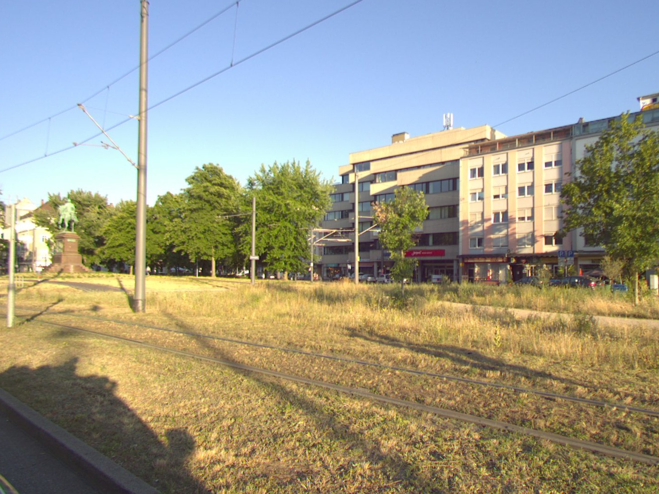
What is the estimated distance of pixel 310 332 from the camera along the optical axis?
1158 cm

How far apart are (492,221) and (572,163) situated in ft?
37.4

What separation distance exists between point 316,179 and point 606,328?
5192 centimetres

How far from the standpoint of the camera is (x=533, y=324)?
1196 cm

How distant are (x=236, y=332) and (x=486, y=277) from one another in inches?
1979

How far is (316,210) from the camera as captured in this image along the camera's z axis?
215ft

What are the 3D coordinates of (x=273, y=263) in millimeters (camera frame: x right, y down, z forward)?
(-7560, 2143, 64617)

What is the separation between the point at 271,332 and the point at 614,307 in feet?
40.1

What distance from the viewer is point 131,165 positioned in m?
17.6

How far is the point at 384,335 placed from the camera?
1114 cm

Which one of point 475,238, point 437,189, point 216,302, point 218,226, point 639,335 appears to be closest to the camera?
point 639,335

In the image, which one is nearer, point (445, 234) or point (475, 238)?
point (475, 238)

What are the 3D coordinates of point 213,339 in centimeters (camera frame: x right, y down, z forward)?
(-262, 204, 1081)

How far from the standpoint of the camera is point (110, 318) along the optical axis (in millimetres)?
16528

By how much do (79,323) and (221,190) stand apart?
2106 inches

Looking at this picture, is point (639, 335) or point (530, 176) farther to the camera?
point (530, 176)

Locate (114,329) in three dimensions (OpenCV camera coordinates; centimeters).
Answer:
(-575, 218, 1303)

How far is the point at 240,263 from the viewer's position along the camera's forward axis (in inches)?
2854

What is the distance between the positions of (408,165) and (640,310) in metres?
66.0

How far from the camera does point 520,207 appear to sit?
178ft

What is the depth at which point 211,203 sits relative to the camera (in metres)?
66.1

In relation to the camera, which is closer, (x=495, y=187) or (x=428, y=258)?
(x=495, y=187)

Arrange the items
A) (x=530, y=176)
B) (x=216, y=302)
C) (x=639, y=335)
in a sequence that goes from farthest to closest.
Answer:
(x=530, y=176)
(x=216, y=302)
(x=639, y=335)
